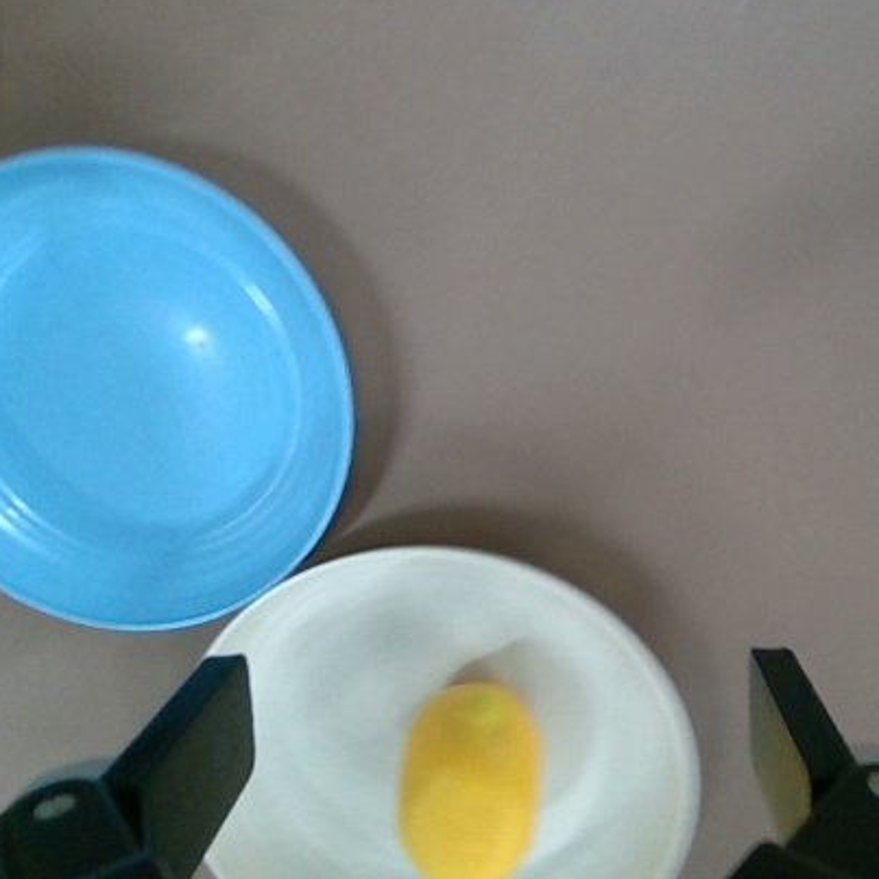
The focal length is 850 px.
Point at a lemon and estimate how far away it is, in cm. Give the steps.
Pixel: (467, 812)
Endpoints: (402, 780), (537, 780)
Size in the image = 537 - 402 = 135 px
Real size ~ 5.3 cm
Depth = focal length * real size / size in the image = 850 * 5.3 / 135 = 33.4 cm
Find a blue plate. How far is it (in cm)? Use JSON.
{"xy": [107, 387], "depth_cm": 34.4}
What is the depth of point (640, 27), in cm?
30.9
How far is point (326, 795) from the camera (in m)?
0.39
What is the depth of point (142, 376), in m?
0.34
